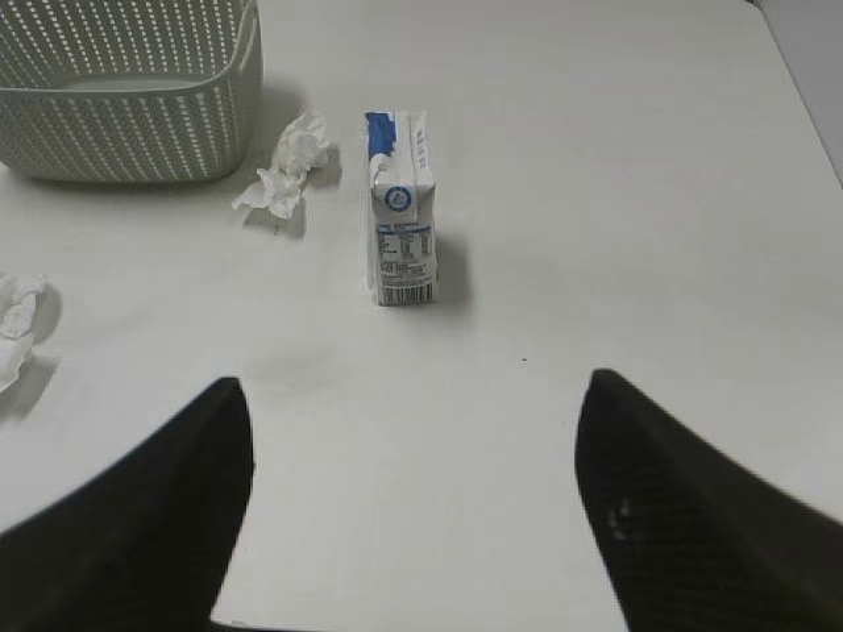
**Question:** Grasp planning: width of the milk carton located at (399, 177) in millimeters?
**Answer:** 32

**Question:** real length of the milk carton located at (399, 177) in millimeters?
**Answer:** 109

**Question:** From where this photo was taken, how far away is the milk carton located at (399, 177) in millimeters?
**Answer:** 306

